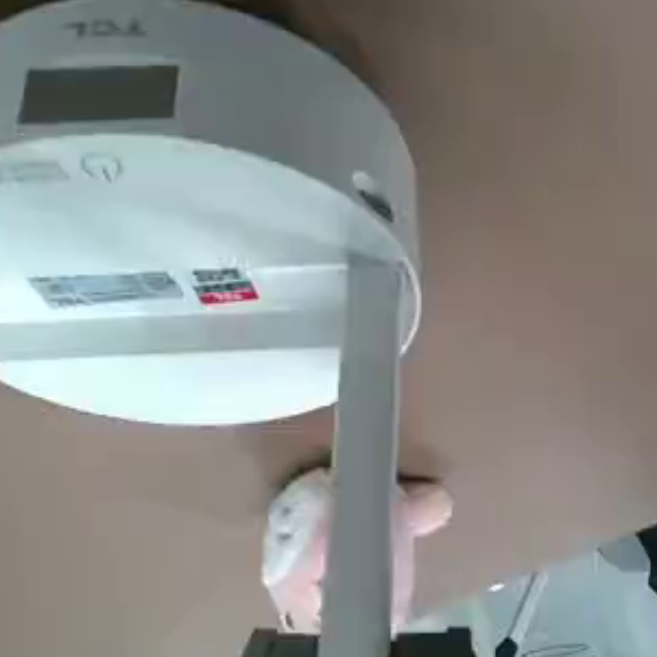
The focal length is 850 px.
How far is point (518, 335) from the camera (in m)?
0.333
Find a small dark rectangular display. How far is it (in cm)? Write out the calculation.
Pixel: (90, 92)
Opposite edges: (22, 97), (174, 92)
Span in pixels = √((174 - 22)² + (97 - 92)²) = 152 px
Actual span ≈ 2.7 cm
Distance from the camera = focal length · actual span / span in pixels = 850 · 2.7 / 152 = 15.1 cm
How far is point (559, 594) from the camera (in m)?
3.200
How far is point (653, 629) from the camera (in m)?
3.820
